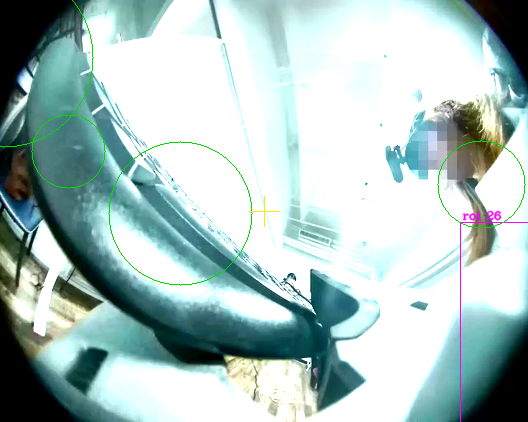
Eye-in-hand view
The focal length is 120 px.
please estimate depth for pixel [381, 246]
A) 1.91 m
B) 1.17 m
A
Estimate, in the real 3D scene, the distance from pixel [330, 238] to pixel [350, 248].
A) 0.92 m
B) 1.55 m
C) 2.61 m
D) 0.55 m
D
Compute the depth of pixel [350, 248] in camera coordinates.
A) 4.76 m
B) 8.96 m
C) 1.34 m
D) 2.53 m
D
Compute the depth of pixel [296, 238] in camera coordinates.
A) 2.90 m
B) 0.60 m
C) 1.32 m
A
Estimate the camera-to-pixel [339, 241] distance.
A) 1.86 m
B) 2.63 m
B
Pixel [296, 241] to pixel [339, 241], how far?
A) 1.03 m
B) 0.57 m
A
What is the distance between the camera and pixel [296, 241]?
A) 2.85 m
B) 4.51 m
A
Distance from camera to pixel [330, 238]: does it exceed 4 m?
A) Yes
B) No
B
